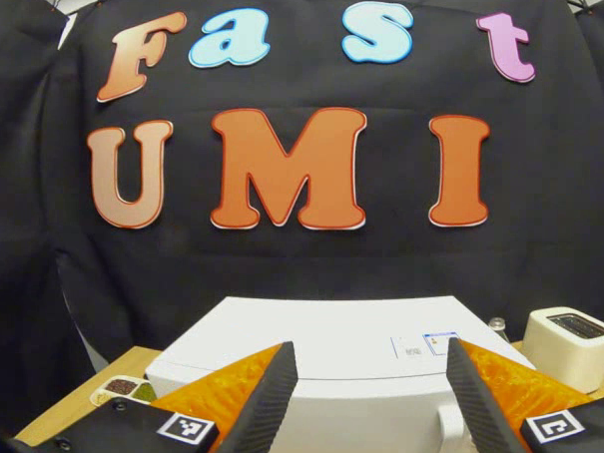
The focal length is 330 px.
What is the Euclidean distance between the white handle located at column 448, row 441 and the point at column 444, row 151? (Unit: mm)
678
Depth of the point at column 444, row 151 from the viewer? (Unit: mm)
683
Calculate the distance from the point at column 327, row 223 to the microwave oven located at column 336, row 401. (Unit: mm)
515
